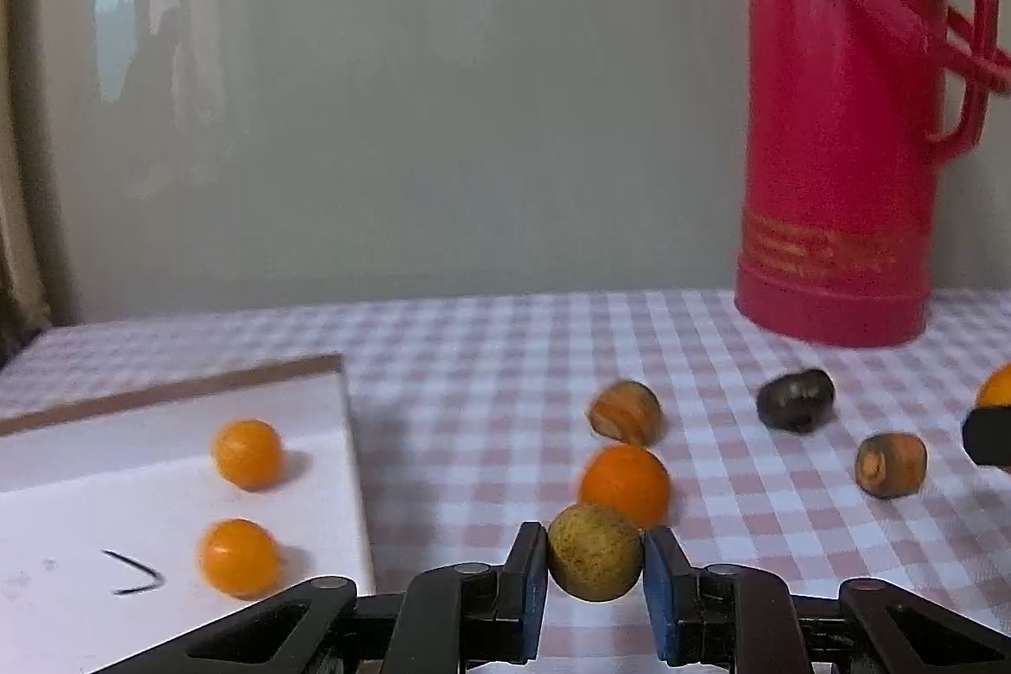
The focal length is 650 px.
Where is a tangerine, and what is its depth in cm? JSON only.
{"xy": [623, 480], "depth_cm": 25.0}
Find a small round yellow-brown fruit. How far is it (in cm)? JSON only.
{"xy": [594, 543], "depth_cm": 13.5}
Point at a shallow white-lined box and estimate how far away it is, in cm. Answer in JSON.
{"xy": [92, 504], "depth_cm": 25.8}
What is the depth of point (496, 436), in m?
0.33
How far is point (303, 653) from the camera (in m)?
0.07
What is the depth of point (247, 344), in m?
0.44
